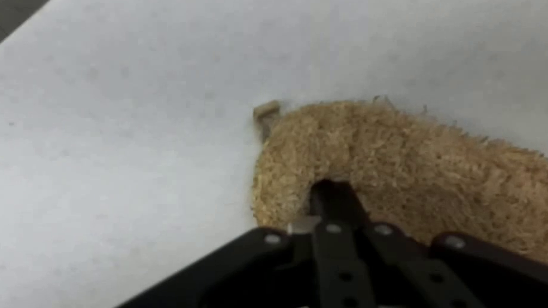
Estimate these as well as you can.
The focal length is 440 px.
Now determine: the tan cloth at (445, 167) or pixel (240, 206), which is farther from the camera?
Pixel (240, 206).
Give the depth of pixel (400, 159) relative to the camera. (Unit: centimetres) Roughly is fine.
16 centimetres.
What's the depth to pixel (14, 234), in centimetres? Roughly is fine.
19 centimetres.
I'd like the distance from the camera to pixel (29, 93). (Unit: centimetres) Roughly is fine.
16 centimetres.
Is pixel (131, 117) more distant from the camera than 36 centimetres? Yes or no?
No.
